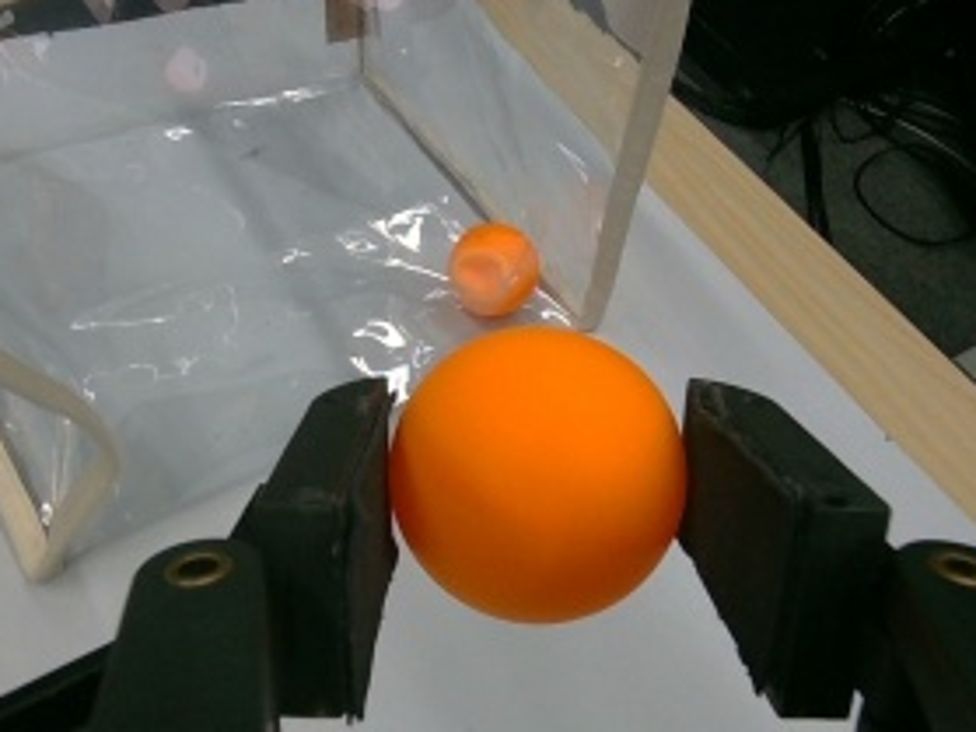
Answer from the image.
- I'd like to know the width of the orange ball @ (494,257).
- 3.9 cm
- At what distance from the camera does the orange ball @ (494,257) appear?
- 31.6 cm
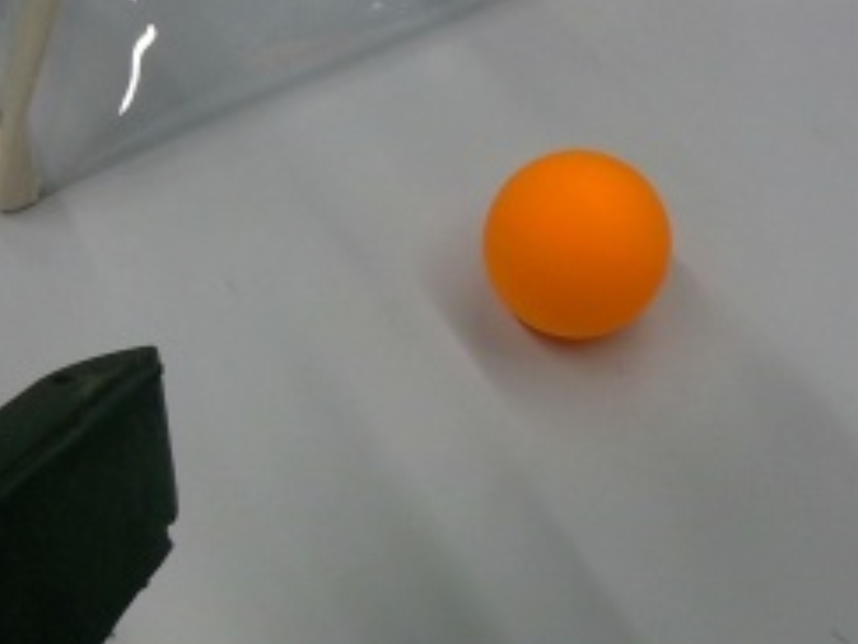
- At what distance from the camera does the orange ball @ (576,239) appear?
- 14.6 cm
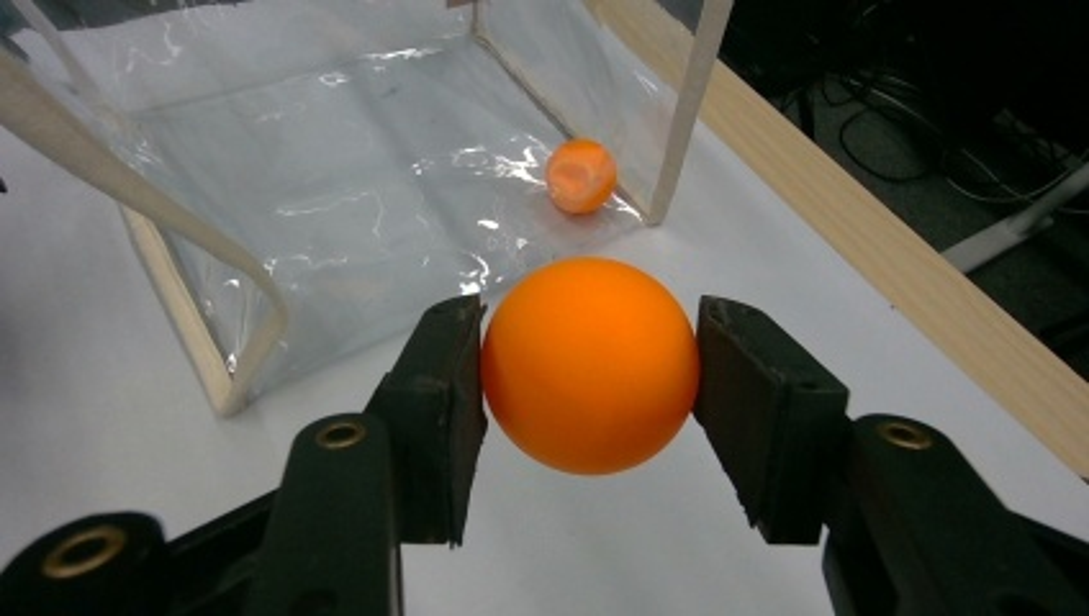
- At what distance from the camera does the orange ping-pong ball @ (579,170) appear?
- 29.5 cm
